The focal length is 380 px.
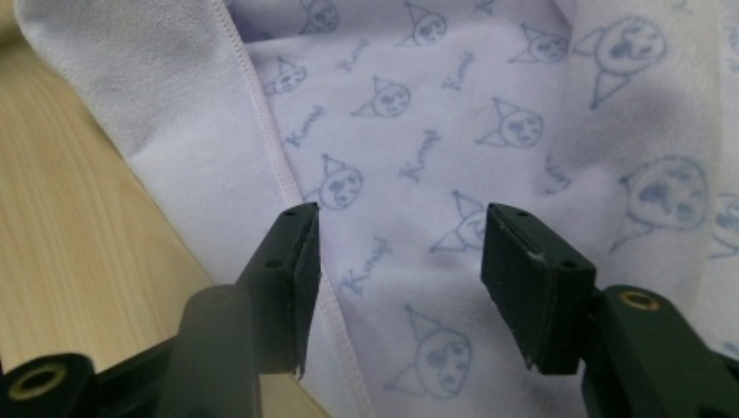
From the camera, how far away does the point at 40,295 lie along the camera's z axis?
0.166m

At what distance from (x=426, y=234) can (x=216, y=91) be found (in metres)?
0.127

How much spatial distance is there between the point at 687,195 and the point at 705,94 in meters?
0.043

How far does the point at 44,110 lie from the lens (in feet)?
0.800

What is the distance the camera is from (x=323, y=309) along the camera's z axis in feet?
0.404

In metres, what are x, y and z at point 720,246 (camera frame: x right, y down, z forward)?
(0.106, 0.011, 0.113)

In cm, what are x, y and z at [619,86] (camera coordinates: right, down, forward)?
(7.6, -3.7, 11.4)

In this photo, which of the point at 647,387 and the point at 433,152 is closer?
the point at 647,387

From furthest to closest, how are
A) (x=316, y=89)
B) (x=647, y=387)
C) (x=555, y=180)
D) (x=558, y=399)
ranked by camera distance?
(x=316, y=89) > (x=555, y=180) > (x=558, y=399) > (x=647, y=387)

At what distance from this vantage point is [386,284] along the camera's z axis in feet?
0.410

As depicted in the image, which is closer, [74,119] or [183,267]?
[183,267]

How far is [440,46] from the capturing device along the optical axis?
0.189 metres

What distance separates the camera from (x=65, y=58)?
0.613ft

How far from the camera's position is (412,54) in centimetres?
19.0

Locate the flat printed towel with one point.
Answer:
(488, 105)

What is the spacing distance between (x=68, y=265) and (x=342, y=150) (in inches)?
5.37

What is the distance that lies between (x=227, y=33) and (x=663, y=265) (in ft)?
0.650

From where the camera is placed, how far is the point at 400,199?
0.152 m
